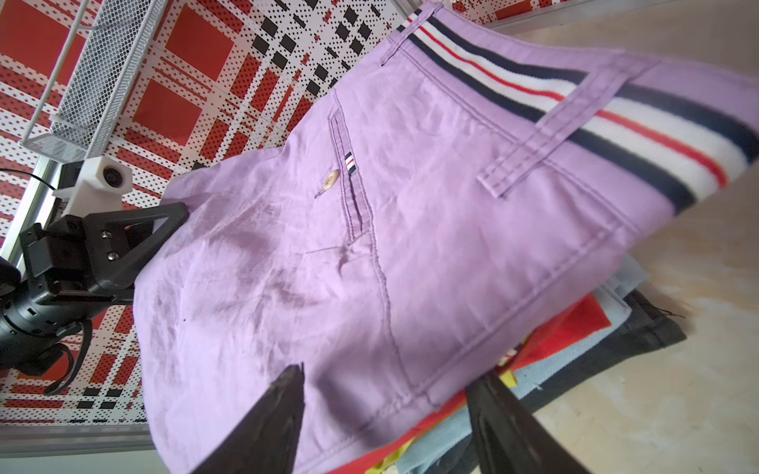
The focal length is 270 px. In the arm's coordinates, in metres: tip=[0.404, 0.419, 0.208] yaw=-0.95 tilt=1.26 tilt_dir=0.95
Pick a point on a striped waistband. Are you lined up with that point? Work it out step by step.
Striped waistband: pixel (686, 147)
Where the gripper would land if lowered vertically: (381, 385)
Error right in the picture ≈ 0.100 m
Error up in the picture ≈ 0.039 m
Picture right, in the arm's axes = (cos(yaw), sin(yaw)) = (cos(-0.95), sin(-0.95)) = (0.582, -0.813)
Picture up, in the arm's axes = (-sin(yaw), cos(yaw)) = (0.813, 0.582)
Move = error right × picture right + error up × picture up = 0.100 × (0.582, -0.813) + 0.039 × (0.813, 0.582) = (0.090, -0.059) m
Target = tip + move = (0.404, 0.419) + (0.090, -0.059) = (0.494, 0.360) m
Distance to move = √(0.090² + (-0.059)²) = 0.108 m
Lined up (within 0.02 m)? 0.108 ≥ 0.02, so no
